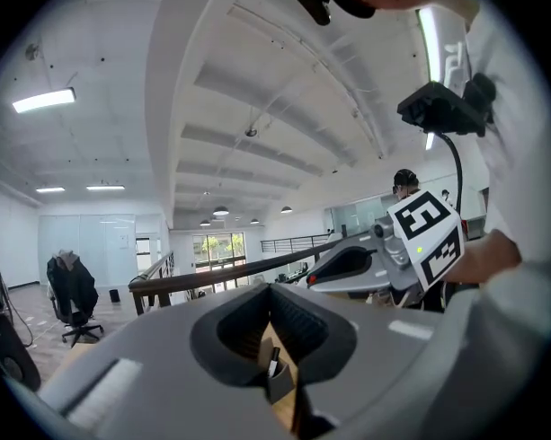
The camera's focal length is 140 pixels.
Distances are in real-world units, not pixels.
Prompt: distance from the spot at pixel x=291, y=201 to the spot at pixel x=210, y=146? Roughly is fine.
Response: 3.9 m

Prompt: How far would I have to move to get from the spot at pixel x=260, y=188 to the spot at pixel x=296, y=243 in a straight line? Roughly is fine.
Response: 2.7 m

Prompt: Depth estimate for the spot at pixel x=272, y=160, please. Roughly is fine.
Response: 3.6 m

